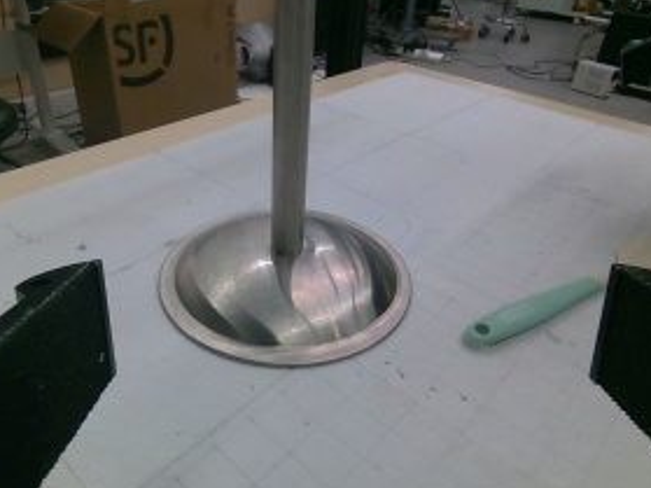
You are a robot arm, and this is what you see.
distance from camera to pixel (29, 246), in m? 0.313 meters
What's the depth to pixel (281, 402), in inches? 9.0 inches
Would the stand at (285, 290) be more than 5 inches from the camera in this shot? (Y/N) Y
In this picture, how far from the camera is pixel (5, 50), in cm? 168.8 centimeters
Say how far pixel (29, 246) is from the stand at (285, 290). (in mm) 171 millimeters
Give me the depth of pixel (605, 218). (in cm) 40.2 centimeters
